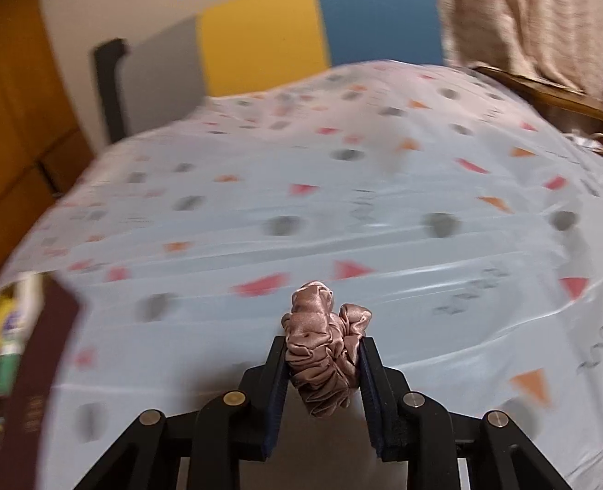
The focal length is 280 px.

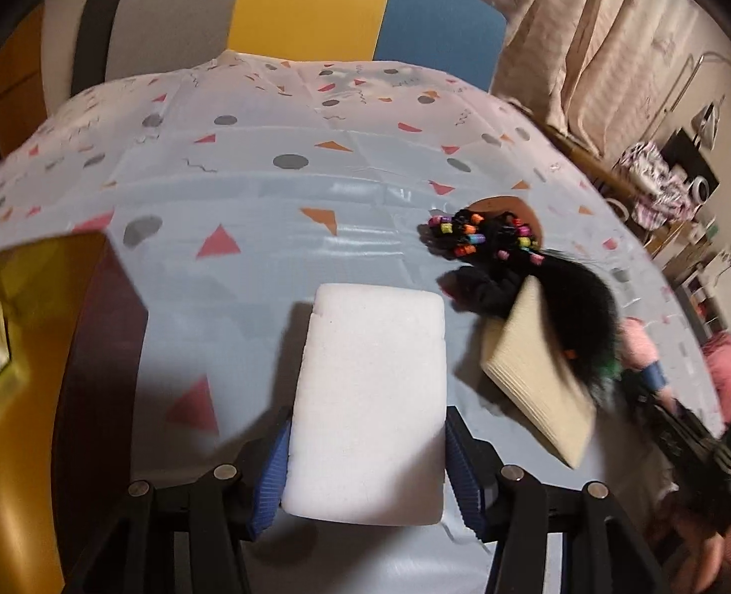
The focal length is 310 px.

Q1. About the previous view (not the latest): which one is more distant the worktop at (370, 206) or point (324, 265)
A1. The worktop at (370, 206).

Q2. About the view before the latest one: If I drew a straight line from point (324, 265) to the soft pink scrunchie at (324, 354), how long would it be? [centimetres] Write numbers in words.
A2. Twelve centimetres.

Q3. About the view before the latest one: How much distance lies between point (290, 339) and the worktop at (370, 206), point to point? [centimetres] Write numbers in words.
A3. Eighteen centimetres.

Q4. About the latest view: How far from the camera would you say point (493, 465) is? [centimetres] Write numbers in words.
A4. Eight centimetres.

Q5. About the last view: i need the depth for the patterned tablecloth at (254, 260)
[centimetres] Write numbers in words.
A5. Seventeen centimetres.

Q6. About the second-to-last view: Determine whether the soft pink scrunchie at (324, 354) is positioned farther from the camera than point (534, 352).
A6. No.

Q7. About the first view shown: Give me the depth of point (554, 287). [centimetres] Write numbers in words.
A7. Fifteen centimetres.

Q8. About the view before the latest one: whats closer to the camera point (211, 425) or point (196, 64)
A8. Point (211, 425).

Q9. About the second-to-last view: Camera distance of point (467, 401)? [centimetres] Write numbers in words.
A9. Twelve centimetres.

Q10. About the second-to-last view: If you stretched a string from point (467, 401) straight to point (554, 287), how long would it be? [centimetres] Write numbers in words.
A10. Twelve centimetres.

